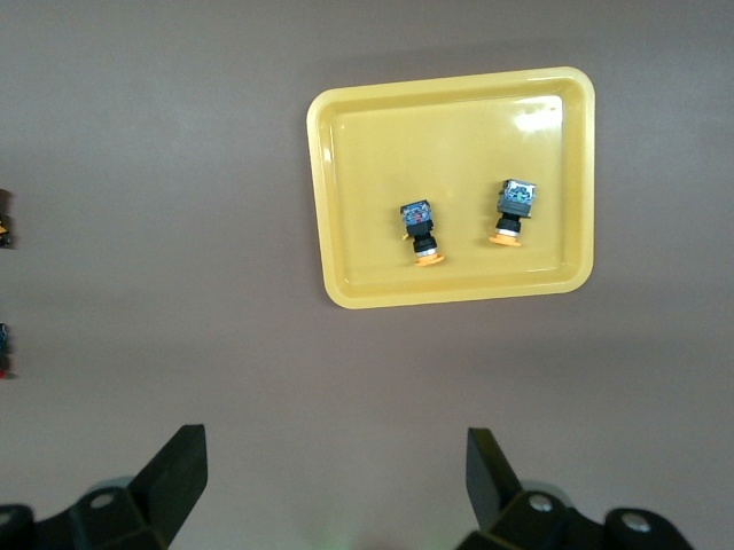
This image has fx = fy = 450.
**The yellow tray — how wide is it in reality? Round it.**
33 centimetres

